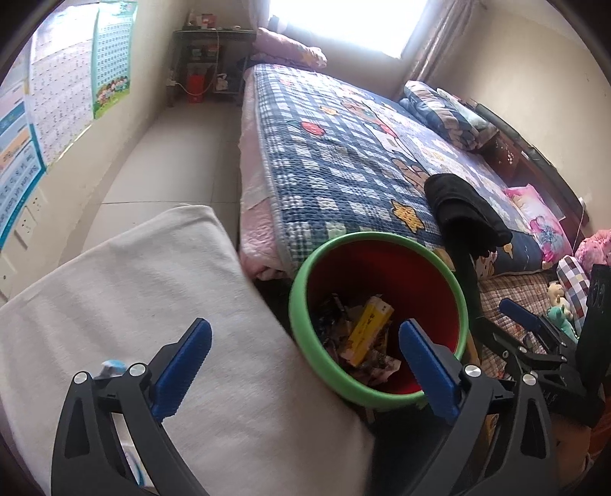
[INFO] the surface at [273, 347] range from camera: 28cm
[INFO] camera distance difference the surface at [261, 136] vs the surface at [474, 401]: 48cm
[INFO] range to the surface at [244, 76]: 130cm
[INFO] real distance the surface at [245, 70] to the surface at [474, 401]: 221cm
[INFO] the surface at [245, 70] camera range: 146cm
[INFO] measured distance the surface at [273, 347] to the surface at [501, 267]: 84cm
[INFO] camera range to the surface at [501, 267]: 64cm
